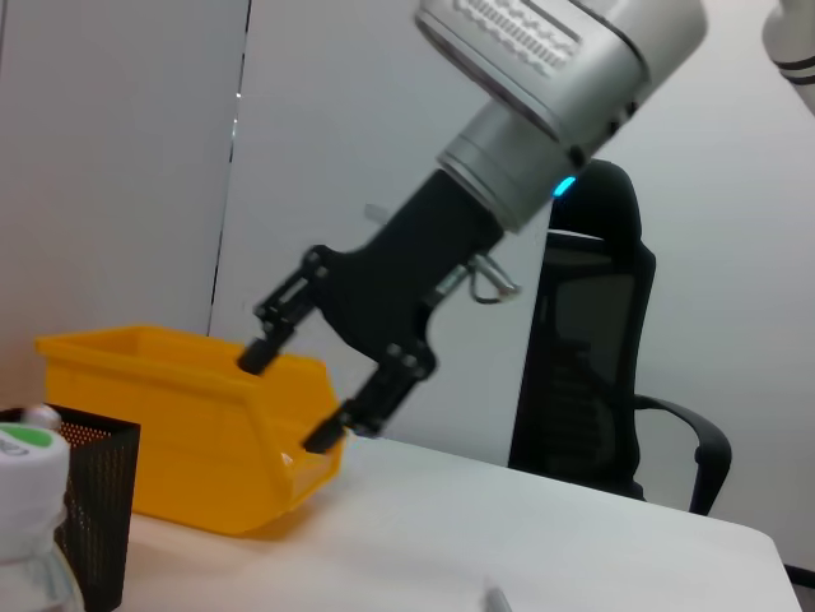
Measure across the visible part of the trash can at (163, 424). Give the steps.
Physical size ~ 23.4 cm
Edges: (47, 399), (339, 462)
Size in the image = sqrt((339 - 47)**2 + (462 - 399)**2) = 299 px
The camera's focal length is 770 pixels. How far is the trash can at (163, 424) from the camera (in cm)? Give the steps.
Distance from the camera = focal length * physical size / size in the image = 770 * 23.4 / 299 = 60.3 cm
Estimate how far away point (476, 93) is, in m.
0.892
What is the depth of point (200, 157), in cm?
89.2
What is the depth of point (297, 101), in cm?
94.0
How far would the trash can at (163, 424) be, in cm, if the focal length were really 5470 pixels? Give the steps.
Distance from the camera = focal length * physical size / size in the image = 5470 * 23.4 / 299 = 428.1 cm
